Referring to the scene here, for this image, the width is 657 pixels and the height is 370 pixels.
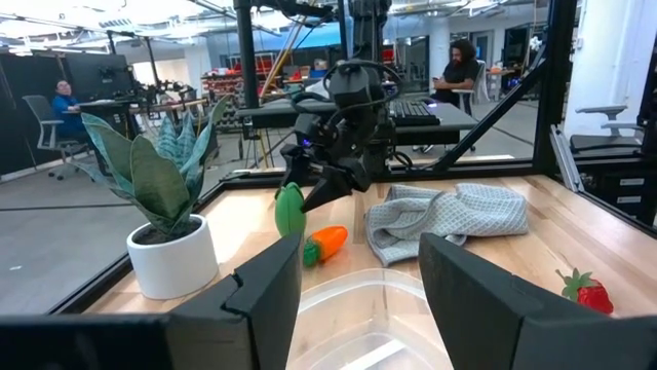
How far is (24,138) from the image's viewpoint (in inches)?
164.10

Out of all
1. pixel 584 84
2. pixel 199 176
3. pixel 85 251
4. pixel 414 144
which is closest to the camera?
pixel 199 176

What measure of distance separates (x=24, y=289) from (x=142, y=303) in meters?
2.405

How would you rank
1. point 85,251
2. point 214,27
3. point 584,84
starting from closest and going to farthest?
point 85,251
point 584,84
point 214,27

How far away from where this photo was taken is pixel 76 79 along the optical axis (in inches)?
166.55

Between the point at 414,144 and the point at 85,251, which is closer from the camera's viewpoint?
the point at 414,144

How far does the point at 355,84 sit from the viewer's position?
474 millimetres

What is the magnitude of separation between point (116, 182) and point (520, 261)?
543mm

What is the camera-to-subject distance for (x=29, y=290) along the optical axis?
2.055 m

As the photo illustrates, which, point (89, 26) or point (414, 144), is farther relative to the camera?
point (89, 26)

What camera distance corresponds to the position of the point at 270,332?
7.0 centimetres

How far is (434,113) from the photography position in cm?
134.9

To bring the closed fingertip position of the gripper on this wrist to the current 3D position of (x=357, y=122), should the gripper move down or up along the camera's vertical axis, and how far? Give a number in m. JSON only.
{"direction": "up", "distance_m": 0.118}

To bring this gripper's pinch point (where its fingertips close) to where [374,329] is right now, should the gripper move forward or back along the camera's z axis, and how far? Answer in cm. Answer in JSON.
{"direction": "forward", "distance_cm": 23.5}

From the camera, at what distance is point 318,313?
36.4 cm

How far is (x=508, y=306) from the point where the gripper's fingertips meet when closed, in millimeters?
54

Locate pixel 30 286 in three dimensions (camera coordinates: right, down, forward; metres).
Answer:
(-1.926, 0.626, 2.104)

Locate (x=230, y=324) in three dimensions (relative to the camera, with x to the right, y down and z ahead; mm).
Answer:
(-16, 21, 51)

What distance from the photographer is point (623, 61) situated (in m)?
3.121

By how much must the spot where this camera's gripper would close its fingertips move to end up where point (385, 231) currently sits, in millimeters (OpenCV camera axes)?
(80, 53, 444)

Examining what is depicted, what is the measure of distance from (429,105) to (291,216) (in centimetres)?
129.7

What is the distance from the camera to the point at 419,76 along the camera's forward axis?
4558mm

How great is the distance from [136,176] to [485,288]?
0.388 metres

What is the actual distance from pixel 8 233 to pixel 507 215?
3.907 m

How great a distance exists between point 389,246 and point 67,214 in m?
3.785

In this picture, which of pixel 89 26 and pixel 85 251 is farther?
pixel 89 26

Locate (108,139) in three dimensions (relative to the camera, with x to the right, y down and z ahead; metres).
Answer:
(-0.236, -0.052, 0.349)
